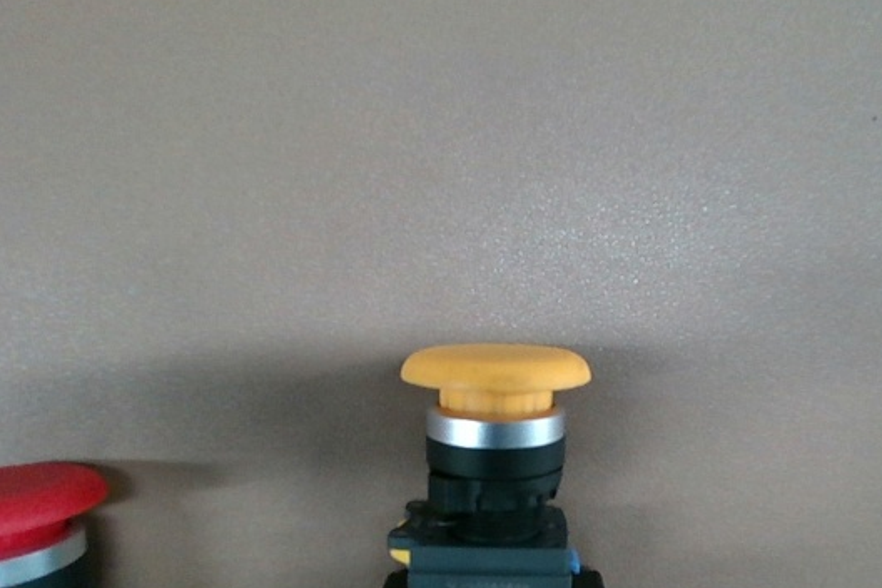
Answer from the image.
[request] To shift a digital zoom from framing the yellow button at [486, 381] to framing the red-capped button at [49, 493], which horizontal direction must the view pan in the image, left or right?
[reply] Left
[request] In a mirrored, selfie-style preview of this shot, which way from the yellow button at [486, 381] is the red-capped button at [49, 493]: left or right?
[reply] Right
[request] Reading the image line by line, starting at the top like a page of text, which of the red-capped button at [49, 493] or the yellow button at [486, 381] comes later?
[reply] The red-capped button
